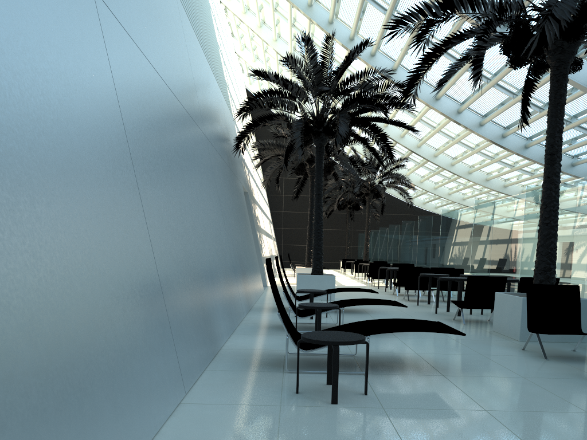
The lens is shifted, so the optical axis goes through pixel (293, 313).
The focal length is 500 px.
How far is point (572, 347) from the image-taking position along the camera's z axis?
6.94 m

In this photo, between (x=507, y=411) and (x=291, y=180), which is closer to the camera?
(x=507, y=411)

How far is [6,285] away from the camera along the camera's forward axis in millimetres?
1946

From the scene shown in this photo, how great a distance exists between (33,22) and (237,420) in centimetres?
270

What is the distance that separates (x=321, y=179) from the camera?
518 inches

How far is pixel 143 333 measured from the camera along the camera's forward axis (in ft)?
11.3

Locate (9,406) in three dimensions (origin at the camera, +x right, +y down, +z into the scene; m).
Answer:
(-1.03, 0.34, 1.81)

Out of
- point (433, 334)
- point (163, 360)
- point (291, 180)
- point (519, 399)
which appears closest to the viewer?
point (163, 360)

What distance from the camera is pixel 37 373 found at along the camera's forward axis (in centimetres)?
204

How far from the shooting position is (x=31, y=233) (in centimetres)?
221

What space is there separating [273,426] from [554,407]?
2.36 metres

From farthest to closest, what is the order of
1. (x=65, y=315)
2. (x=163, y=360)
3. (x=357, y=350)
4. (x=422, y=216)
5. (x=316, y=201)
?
(x=422, y=216) → (x=316, y=201) → (x=357, y=350) → (x=163, y=360) → (x=65, y=315)

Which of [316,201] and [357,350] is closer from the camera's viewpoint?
[357,350]

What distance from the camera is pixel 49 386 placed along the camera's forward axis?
2.11 m

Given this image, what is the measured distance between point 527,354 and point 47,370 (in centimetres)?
585

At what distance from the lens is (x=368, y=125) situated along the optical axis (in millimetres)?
12715

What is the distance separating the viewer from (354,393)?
440cm

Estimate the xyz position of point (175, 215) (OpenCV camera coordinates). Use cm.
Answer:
(-122, -100, 513)

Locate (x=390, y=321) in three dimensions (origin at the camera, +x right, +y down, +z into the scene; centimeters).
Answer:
(111, 9, 576)

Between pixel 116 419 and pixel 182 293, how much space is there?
2.19 m

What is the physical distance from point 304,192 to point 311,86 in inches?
986

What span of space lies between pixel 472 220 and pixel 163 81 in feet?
34.9

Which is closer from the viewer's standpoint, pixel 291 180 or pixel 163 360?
pixel 163 360
